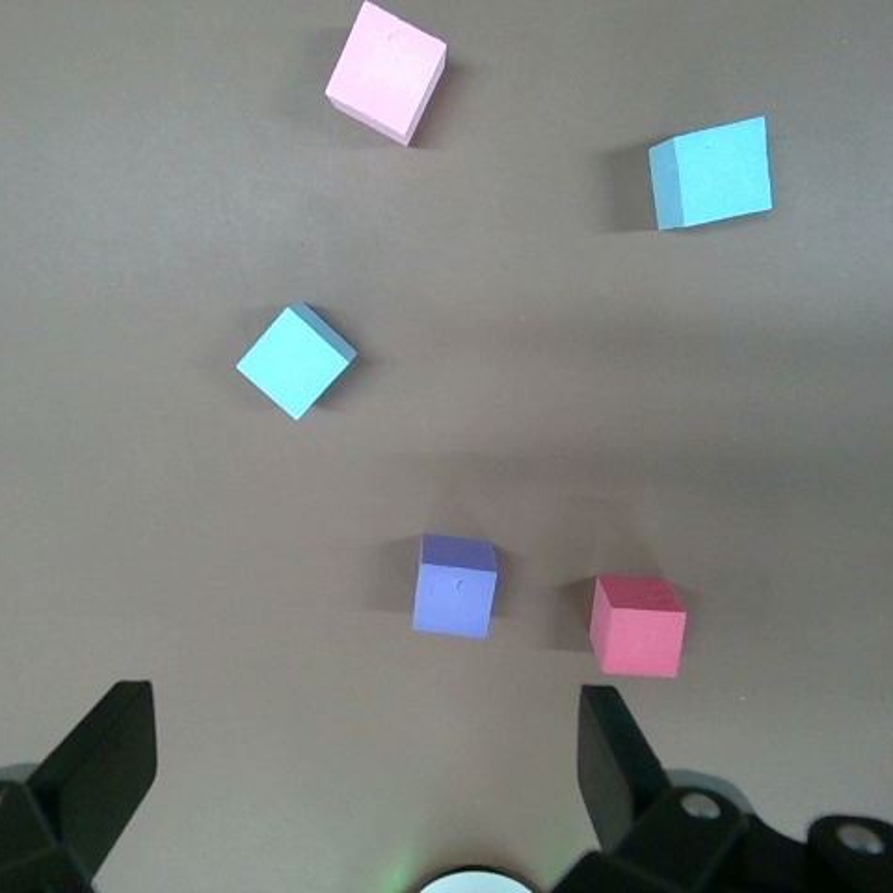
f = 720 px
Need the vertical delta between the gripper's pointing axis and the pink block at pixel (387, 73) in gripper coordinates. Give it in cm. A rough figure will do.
up: 29 cm

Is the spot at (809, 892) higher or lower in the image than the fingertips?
lower

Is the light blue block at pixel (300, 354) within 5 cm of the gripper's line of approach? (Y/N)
N

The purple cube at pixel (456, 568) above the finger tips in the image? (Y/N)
Y

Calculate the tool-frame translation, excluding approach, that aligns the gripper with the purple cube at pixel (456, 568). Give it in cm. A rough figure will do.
right: 5 cm, then down: 6 cm

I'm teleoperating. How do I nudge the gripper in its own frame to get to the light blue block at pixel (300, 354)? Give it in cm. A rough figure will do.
left: 7 cm, then up: 10 cm, then forward: 37 cm

